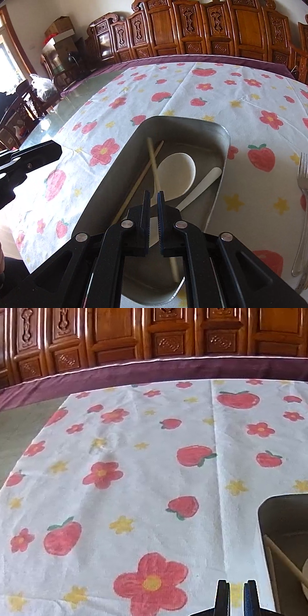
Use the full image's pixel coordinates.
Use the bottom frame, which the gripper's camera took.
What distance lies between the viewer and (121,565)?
0.267 m

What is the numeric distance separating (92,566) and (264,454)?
0.849 feet

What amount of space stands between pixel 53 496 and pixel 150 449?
0.494 ft

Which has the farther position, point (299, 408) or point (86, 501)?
point (299, 408)

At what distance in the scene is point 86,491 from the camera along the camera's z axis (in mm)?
368

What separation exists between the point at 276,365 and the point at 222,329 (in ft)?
0.954

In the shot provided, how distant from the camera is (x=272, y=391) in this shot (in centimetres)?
54.0

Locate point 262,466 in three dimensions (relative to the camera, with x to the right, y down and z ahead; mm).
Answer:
(137, 4, 350)

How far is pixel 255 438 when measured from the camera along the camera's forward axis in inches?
15.92

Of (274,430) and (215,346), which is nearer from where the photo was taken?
(274,430)

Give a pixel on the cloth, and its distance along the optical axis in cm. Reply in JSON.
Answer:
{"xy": [143, 490], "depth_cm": 34.8}

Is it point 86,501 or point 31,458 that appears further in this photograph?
point 31,458

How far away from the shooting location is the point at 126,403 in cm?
56.2

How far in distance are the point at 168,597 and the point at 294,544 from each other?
12.9cm

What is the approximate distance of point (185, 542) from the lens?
0.901 ft

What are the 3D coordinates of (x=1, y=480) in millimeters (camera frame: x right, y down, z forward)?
(-259, 17, 436)

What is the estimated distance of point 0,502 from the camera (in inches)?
15.32

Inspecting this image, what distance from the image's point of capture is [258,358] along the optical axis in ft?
3.481
